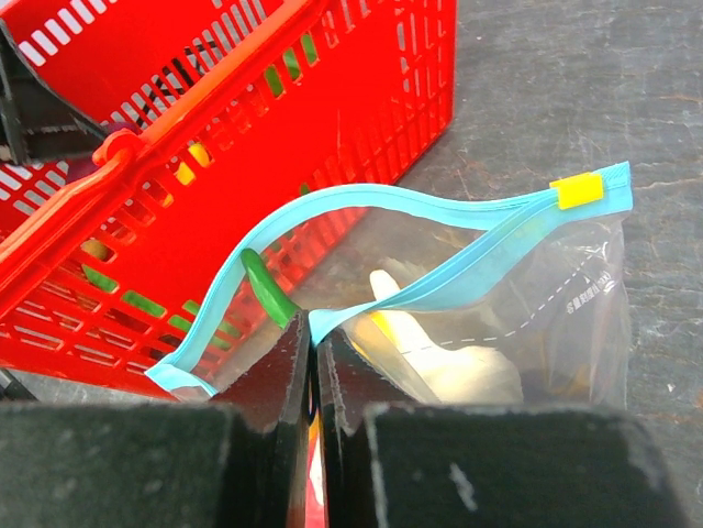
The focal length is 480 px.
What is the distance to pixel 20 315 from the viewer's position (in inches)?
9.19

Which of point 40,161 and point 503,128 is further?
point 503,128

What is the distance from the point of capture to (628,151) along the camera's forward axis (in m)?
0.42

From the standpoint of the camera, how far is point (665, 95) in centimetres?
43.7

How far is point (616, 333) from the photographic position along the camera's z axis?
0.34m

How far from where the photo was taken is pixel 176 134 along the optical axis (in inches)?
9.23

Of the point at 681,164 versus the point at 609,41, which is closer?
the point at 681,164

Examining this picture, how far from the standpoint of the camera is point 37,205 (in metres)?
0.47

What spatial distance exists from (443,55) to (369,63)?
0.10 meters

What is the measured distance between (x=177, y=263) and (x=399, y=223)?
0.21 m

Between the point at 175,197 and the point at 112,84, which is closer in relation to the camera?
the point at 175,197

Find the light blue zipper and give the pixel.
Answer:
[427, 198]

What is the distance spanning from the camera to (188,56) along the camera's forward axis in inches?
20.52

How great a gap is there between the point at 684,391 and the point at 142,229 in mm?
353

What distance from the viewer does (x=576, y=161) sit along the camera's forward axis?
42.9cm

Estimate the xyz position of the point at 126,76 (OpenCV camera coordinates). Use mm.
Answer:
(-235, -196, 478)

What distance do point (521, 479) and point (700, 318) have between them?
0.38 m

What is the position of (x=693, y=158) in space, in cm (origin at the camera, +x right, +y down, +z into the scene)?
(27.5, -8.5, 40.0)
